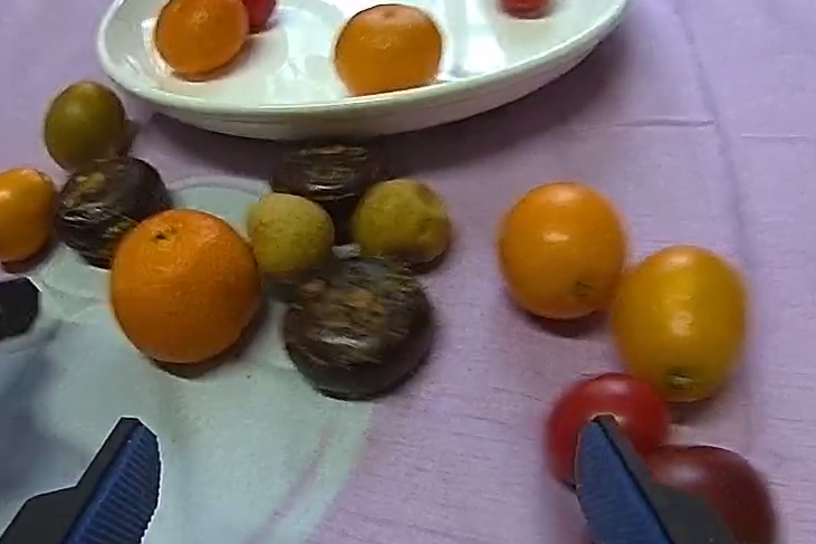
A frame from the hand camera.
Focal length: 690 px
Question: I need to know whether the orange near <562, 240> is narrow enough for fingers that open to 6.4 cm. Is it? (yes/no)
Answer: Yes

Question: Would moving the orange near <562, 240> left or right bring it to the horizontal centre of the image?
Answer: Left

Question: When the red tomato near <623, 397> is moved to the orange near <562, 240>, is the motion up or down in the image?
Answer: Up

